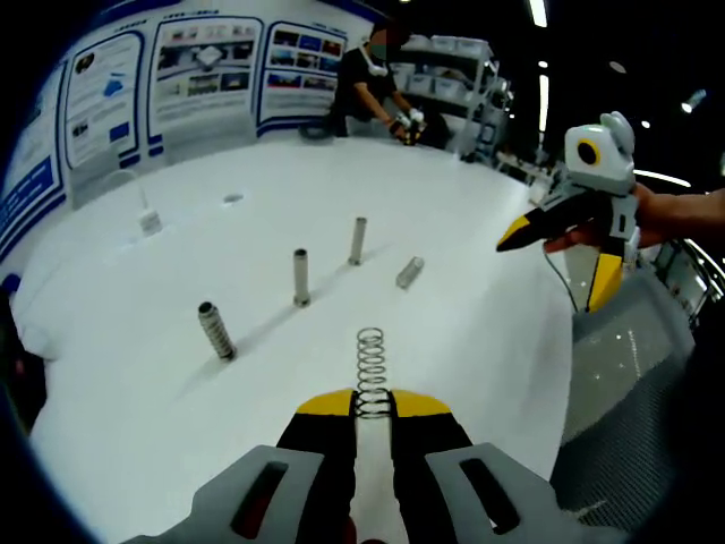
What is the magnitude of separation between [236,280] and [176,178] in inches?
22.16

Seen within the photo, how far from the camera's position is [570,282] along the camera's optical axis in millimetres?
354

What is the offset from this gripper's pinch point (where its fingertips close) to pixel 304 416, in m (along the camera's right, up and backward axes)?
(-0.027, 0.007, 0.039)

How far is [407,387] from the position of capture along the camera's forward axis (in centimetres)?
17.5

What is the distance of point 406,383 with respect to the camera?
0.177m

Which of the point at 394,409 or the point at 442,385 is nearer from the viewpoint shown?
the point at 394,409

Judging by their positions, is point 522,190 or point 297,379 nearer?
point 297,379

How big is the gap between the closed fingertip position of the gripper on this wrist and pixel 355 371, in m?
0.068

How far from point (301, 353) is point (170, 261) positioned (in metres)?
0.225

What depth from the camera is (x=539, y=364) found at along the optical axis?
20.1 centimetres

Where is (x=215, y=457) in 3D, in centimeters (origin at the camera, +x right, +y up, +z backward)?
(-10.1, -12.0, -10.3)

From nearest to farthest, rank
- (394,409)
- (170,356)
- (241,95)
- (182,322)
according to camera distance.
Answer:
1. (394,409)
2. (170,356)
3. (182,322)
4. (241,95)

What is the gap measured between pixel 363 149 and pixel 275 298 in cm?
95.0

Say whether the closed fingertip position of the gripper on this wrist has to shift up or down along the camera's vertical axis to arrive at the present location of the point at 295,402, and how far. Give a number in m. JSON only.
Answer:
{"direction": "down", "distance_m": 0.031}

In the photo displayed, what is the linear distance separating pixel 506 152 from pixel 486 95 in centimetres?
333.3

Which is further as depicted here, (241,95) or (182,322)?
(241,95)

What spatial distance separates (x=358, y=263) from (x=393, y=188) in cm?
32.4

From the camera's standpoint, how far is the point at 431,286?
27.7 cm

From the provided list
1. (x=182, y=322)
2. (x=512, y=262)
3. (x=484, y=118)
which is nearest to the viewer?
(x=182, y=322)

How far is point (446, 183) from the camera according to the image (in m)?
0.701

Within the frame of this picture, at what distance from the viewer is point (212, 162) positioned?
24.38 inches

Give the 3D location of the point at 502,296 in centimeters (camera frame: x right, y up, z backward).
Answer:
(18.1, -2.4, -28.3)

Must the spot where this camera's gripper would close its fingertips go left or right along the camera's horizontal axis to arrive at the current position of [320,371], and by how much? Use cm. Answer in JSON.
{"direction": "left", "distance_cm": 4.0}

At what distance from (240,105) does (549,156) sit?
21.907 feet

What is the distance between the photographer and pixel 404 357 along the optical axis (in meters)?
0.197

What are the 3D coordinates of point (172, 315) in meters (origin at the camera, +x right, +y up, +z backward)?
(-0.194, -0.038, -0.181)

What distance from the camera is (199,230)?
0.975 ft
